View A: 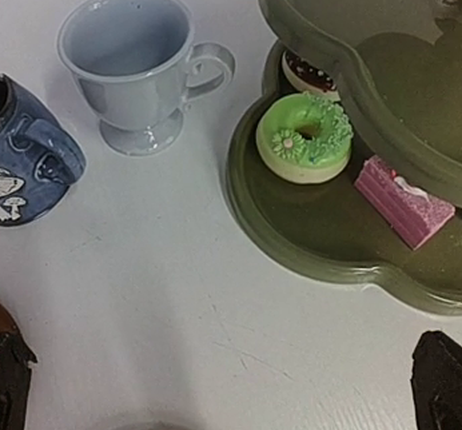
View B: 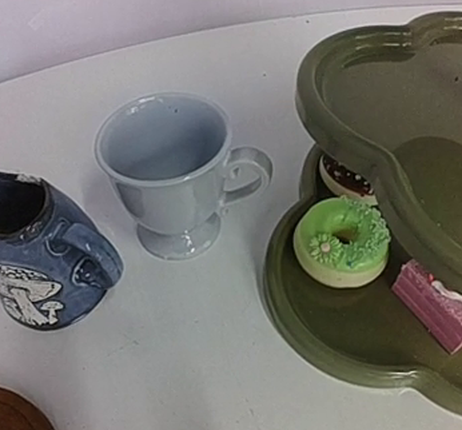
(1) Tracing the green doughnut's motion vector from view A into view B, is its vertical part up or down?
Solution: down
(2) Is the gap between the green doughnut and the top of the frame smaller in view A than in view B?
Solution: yes
